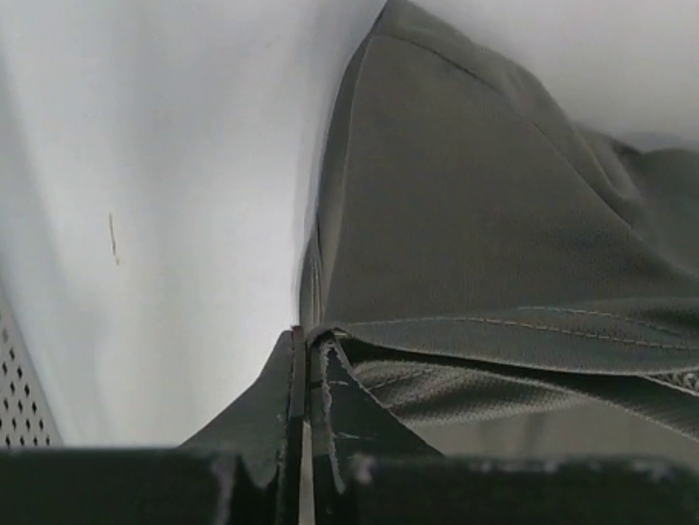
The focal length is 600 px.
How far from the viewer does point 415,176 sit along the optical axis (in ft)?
0.806

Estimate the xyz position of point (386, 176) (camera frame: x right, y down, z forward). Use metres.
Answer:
(0.015, -0.034, 0.244)

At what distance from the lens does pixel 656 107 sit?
26.1 cm

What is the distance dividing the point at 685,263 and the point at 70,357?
29.4cm

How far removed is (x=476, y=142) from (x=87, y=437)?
0.254m

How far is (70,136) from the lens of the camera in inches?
10.25

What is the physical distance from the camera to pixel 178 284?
28.8 centimetres

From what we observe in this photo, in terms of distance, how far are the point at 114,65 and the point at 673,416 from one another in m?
0.309

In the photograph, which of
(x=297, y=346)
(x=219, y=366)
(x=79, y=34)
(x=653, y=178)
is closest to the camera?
(x=297, y=346)

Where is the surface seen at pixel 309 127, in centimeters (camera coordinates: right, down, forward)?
(-1.8, -5.8, 26.1)

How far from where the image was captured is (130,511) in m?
0.032

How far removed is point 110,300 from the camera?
29.1 cm

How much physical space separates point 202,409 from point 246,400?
23.3cm

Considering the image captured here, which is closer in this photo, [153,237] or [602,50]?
[602,50]

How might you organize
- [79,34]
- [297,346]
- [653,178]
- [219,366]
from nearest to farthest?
[297,346]
[79,34]
[653,178]
[219,366]

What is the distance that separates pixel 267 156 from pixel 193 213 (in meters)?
0.044

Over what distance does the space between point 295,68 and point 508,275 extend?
0.123m

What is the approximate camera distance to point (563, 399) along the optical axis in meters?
0.292

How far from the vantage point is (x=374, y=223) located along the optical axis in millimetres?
244

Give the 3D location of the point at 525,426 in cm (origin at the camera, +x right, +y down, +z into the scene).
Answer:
(8.9, 8.3, 30.9)

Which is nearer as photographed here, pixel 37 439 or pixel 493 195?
pixel 493 195

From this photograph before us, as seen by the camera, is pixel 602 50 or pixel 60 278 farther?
pixel 60 278

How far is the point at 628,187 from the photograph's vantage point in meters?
0.263
